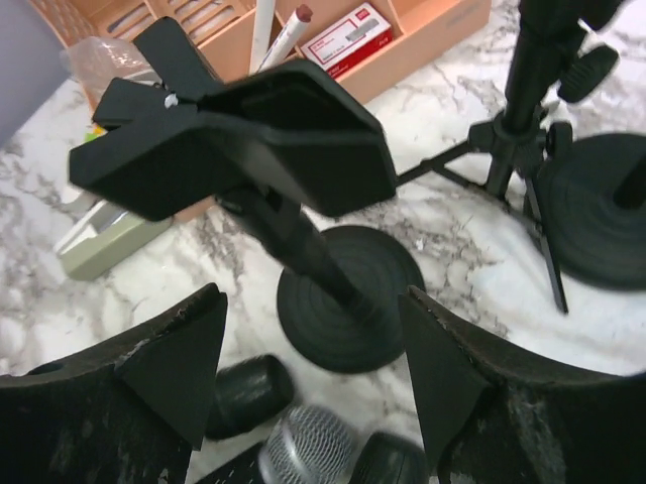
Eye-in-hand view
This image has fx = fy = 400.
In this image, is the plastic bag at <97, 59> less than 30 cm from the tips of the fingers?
Yes.
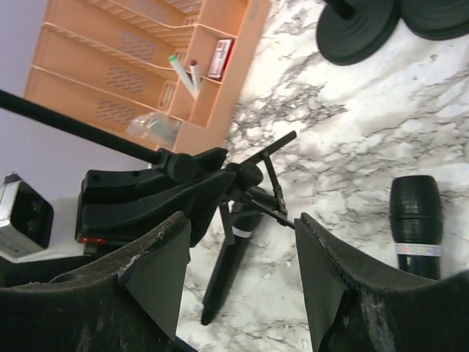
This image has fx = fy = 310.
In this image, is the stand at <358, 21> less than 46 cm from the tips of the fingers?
Yes.
